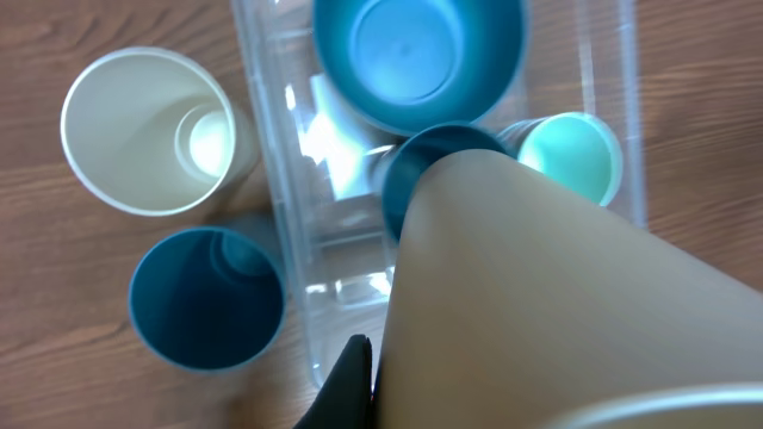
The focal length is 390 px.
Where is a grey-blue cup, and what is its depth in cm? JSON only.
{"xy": [422, 57], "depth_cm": 35.9}
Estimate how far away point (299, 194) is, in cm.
39.1
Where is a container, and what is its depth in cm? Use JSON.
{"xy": [576, 78], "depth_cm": 41.8}
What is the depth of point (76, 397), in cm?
38.6
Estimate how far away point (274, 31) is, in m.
0.37
